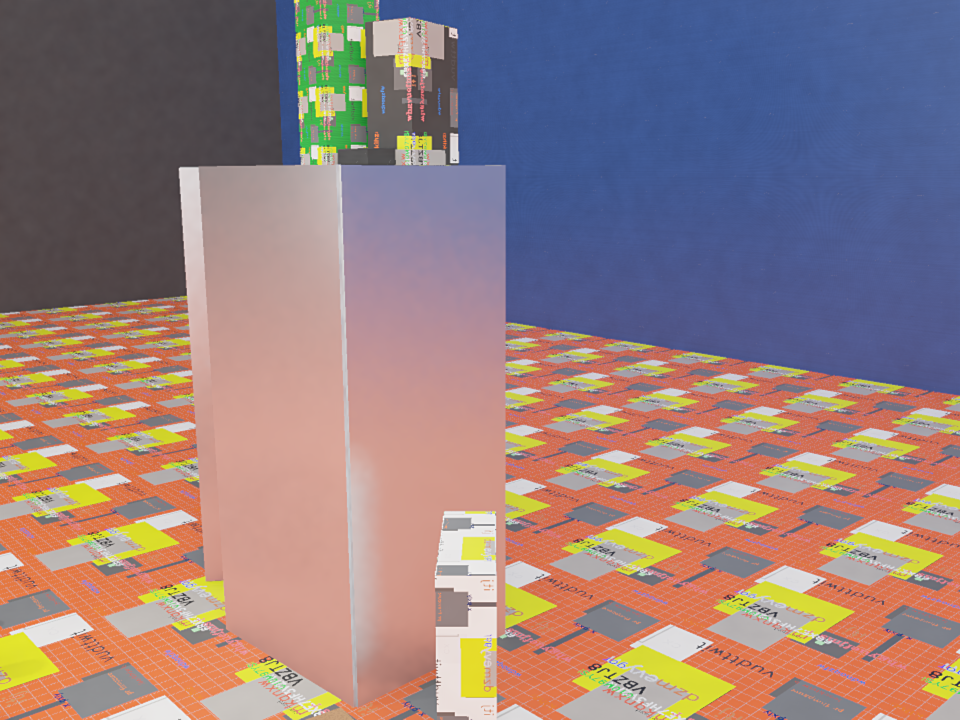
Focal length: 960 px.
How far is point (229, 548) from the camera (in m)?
1.207
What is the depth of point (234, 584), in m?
1.211
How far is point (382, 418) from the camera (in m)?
1.029
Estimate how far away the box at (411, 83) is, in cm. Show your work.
Actual size ≈ 15.3 cm
Edges: (411, 18), (411, 164)
Size in pixels = 164 − 18 = 146 px
Distance = focal length × actual size / size in pixels = 960 × 15.3 / 146 = 100.6 cm
